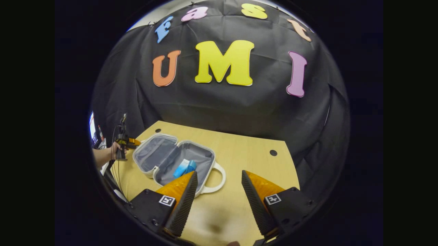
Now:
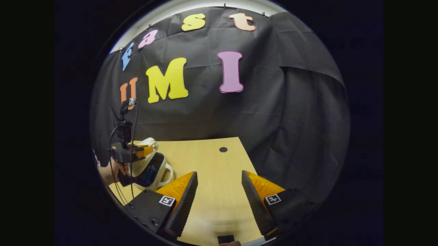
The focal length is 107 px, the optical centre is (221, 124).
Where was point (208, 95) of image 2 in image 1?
[273, 91]
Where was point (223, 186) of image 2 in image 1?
hidden
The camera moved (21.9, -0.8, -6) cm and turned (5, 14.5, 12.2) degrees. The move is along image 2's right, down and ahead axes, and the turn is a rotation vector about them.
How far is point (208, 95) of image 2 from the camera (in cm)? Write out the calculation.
Match in image 1: (273, 91)
Lens distortion: too large to triangulate
Depth by eye ≈ 68.6 cm
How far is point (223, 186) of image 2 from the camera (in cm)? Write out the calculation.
Match in image 1: hidden, so can't triangulate
Depth by eye ≈ 43.8 cm
